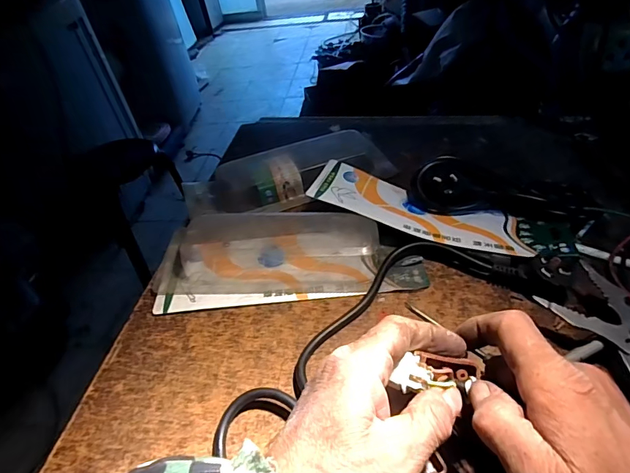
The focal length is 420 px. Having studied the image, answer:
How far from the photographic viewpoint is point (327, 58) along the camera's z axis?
2736mm

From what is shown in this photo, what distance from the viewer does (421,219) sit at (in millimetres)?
418

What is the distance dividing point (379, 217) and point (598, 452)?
0.256 meters

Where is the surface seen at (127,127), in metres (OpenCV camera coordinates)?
(-0.839, -0.487, 1.882)

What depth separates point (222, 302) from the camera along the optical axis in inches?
14.94

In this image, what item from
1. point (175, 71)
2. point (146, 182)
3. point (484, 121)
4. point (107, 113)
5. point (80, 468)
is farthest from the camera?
point (175, 71)

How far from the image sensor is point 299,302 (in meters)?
0.374

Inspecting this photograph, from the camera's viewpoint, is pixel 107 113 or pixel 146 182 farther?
pixel 146 182

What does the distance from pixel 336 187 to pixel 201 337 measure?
20.0cm

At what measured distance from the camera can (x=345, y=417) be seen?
20.1 cm

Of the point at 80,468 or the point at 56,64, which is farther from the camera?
the point at 56,64

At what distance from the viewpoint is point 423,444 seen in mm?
202

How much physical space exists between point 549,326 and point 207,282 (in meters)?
0.299

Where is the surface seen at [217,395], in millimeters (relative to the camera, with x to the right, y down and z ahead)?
(-73, 120, 316)

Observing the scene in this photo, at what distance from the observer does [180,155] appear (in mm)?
2282

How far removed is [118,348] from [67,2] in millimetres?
1727

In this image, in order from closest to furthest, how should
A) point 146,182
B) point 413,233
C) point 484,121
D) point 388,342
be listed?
point 388,342
point 413,233
point 484,121
point 146,182

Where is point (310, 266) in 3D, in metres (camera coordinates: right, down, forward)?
(-0.004, 0.029, 0.402)

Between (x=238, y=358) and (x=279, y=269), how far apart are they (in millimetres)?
95

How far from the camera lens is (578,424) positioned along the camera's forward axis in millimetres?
190

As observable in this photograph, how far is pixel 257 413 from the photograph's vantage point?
0.305 m

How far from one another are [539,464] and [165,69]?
2.461m

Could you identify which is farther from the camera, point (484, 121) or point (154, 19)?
point (154, 19)
